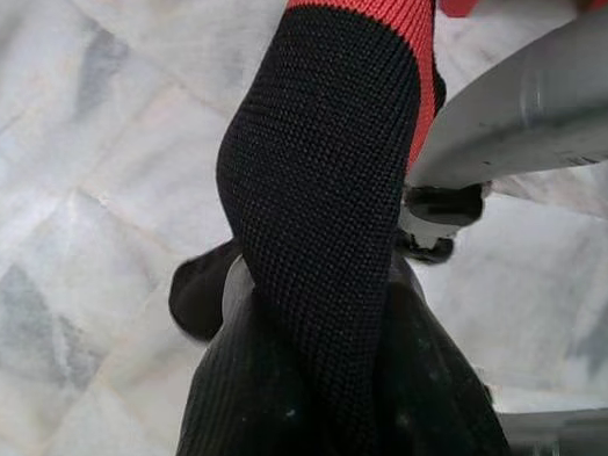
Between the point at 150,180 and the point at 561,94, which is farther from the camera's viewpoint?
the point at 150,180

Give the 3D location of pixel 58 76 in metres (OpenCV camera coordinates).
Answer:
(-0.473, -0.293, 0.888)

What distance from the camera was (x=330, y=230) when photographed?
6.1 cm

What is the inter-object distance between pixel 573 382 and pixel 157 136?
87.0 centimetres

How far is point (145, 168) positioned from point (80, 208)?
136 mm

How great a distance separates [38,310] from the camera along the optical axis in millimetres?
792

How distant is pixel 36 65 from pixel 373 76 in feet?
3.351

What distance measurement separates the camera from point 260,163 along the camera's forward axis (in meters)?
0.066

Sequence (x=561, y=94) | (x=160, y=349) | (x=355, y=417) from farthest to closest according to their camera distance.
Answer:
(x=160, y=349)
(x=561, y=94)
(x=355, y=417)

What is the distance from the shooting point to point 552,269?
884 millimetres

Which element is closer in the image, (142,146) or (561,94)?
(561,94)

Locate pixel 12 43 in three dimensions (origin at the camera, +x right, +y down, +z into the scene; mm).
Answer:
(-573, -362, 900)

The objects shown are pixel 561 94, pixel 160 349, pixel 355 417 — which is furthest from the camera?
pixel 160 349

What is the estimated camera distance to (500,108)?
0.391m

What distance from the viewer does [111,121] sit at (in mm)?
872

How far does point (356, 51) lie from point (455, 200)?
0.490m

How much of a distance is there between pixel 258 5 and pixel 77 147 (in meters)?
0.453

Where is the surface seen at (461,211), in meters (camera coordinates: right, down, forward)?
(0.176, -0.018, 0.537)

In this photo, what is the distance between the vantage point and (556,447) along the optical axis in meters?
0.302

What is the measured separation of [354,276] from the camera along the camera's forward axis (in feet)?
0.199

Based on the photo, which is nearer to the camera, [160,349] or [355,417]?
[355,417]

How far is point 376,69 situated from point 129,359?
814mm

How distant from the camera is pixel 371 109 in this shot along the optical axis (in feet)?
0.218
